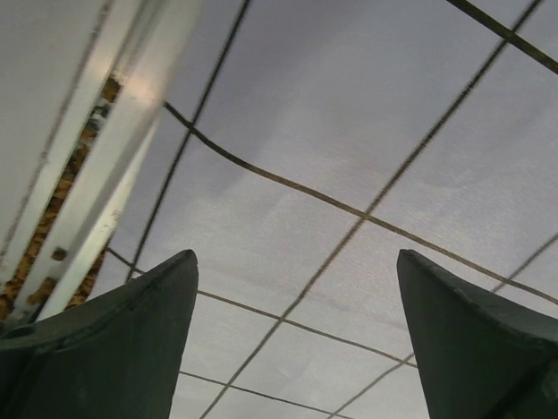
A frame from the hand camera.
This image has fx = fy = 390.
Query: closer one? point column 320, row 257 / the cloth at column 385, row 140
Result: cloth at column 385, row 140
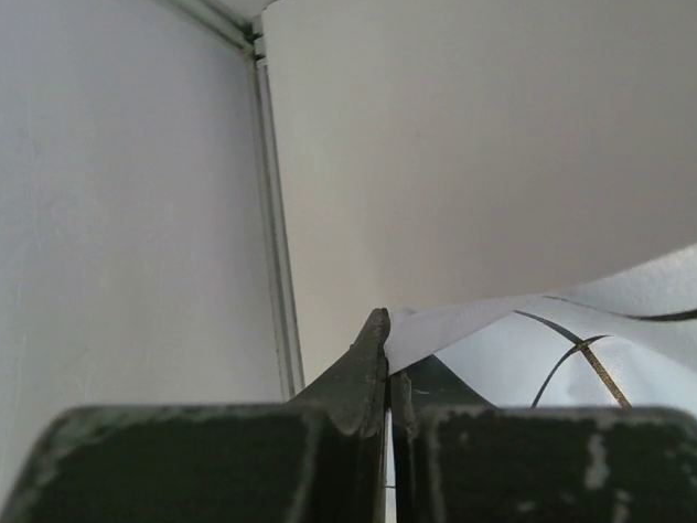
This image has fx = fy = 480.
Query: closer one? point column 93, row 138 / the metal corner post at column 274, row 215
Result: point column 93, row 138
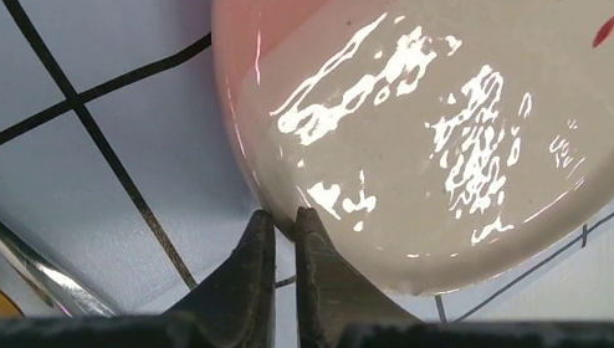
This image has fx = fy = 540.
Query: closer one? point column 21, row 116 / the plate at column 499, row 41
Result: point column 21, row 116
